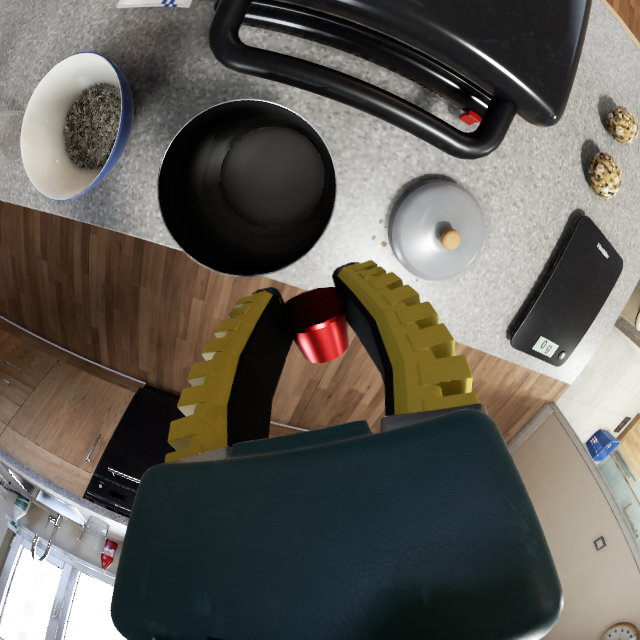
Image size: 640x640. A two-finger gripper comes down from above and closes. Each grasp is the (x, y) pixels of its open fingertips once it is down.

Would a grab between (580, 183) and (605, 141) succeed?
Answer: Yes

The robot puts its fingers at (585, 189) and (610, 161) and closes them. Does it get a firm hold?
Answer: Yes

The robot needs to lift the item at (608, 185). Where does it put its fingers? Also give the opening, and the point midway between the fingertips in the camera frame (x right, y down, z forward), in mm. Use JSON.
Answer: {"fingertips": [[594, 145], [606, 202]], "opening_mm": 83, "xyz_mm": [369, -190, 228]}

